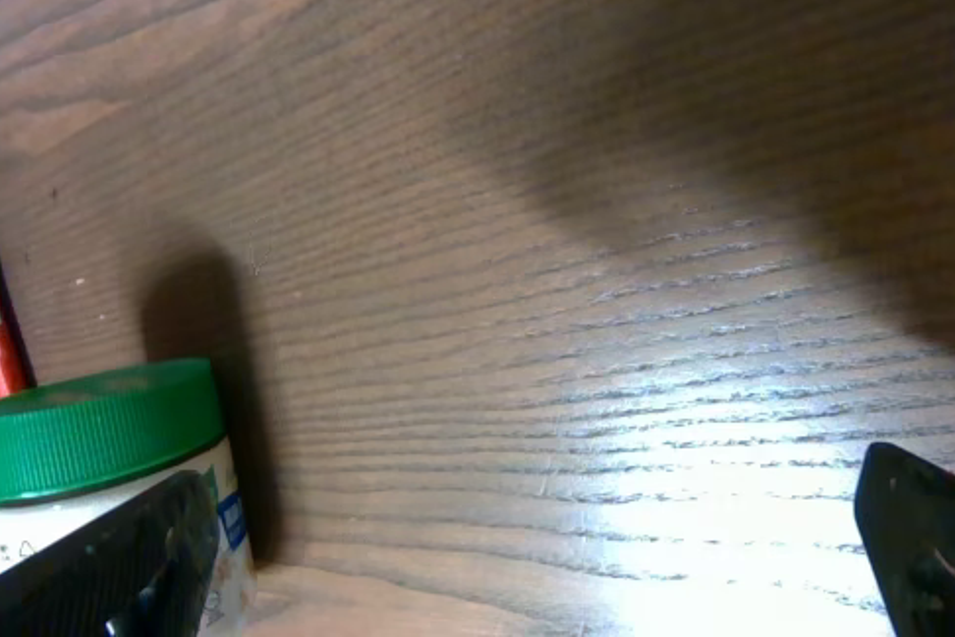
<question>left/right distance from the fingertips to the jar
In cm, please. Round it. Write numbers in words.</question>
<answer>twelve centimetres to the left</answer>
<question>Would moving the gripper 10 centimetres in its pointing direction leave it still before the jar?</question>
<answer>no</answer>
